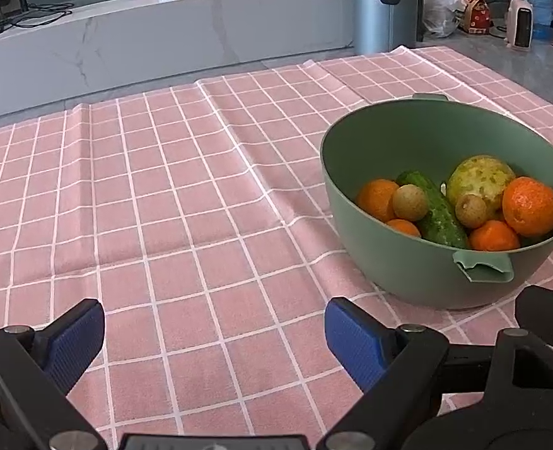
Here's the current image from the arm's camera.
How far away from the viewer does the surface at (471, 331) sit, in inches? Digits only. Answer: 12.0
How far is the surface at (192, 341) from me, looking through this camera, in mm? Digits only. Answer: 307
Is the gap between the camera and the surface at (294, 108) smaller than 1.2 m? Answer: yes
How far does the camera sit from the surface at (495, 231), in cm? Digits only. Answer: 31.8
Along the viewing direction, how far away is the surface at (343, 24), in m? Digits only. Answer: 1.833
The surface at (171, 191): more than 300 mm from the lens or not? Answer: yes
